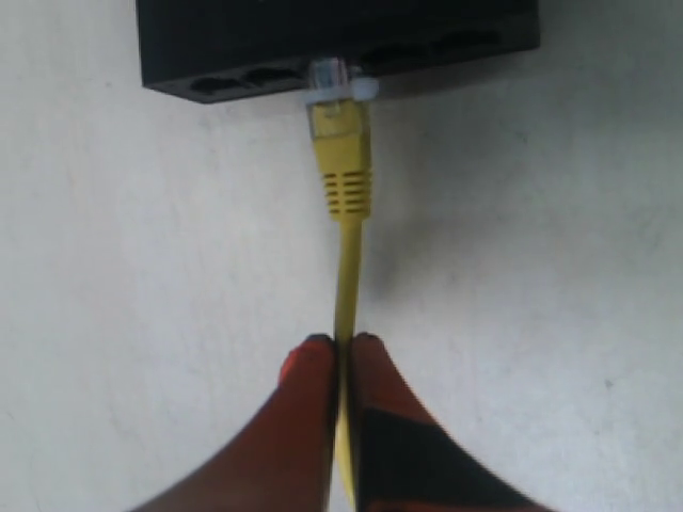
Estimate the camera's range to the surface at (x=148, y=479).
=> About 19.0 cm.
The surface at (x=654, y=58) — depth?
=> Close to 11.1 cm.
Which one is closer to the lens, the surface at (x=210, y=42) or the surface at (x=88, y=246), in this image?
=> The surface at (x=210, y=42) is closer.
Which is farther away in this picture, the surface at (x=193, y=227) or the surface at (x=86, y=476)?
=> the surface at (x=86, y=476)
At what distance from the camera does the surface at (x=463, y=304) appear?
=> Its depth is about 13.6 cm.
